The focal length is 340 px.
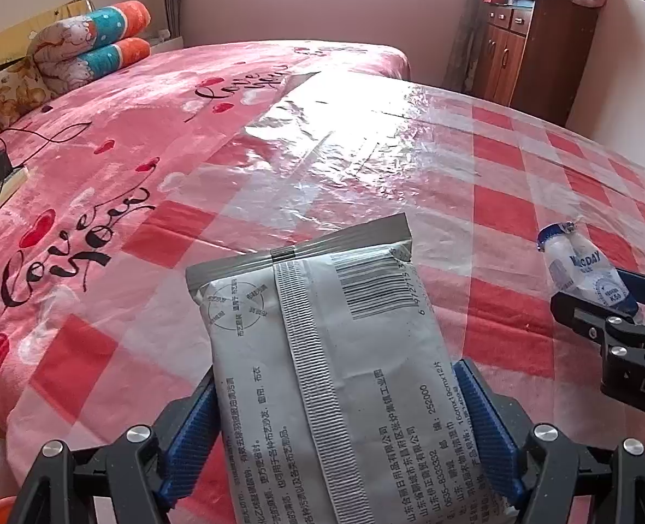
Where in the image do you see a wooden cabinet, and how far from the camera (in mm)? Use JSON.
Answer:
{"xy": [533, 57], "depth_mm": 1017}

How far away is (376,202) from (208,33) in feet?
9.502

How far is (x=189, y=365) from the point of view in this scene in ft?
0.487

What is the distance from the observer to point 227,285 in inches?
4.78

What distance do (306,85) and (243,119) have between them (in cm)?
20.4

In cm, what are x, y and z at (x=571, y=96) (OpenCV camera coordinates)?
(111.6, -78.1, 106.9)

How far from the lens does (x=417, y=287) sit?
117 mm

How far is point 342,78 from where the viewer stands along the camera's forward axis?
441mm

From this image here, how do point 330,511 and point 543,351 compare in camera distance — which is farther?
point 543,351

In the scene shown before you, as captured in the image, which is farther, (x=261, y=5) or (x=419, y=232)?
(x=261, y=5)

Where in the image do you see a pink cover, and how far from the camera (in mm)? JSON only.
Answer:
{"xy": [128, 139], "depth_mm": 582}

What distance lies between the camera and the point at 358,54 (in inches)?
42.60

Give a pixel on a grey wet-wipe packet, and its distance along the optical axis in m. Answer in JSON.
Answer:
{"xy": [341, 389], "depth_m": 0.094}

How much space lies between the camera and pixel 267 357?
0.102 meters

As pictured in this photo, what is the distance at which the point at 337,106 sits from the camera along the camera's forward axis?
0.359m

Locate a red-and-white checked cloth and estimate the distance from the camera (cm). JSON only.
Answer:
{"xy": [510, 206], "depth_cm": 23.8}

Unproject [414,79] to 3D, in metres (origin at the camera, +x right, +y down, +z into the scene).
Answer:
(0.679, -1.400, 2.203)

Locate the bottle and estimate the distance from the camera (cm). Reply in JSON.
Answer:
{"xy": [583, 265], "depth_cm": 15.1}

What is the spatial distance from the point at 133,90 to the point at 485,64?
189.7 cm

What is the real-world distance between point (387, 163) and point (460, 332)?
0.165 m

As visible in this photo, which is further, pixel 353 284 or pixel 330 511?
pixel 353 284

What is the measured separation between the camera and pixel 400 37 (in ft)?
6.554
